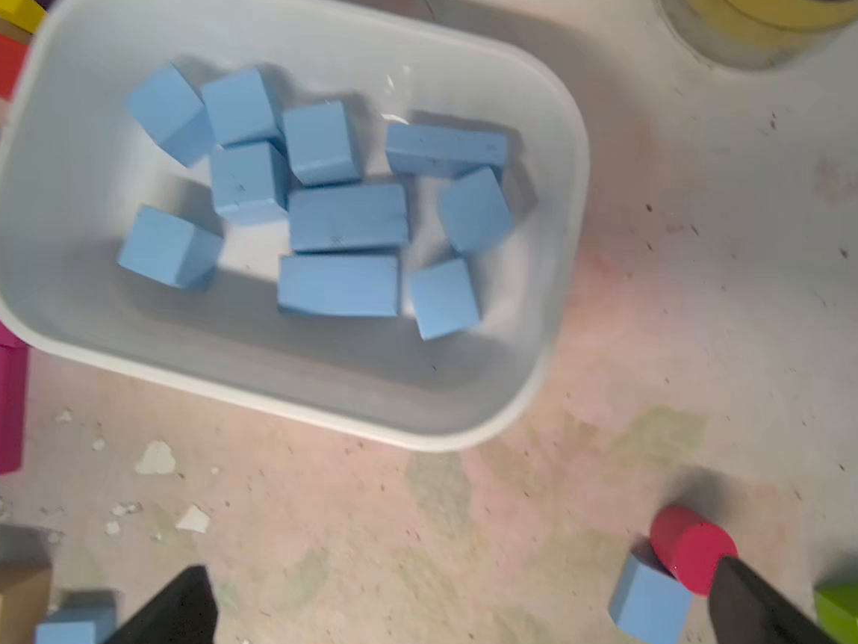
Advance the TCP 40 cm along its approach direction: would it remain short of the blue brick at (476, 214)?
No

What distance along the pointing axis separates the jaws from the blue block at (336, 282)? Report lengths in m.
0.168 m

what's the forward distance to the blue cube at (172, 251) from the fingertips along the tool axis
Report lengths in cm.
16.4 cm

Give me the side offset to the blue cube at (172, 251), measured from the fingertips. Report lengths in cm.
13.8 cm left

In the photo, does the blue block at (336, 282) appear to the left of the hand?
Yes

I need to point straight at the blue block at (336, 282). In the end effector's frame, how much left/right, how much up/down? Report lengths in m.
0.060 m left, 0.021 m down

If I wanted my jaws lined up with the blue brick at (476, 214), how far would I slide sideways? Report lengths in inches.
0.4 in right

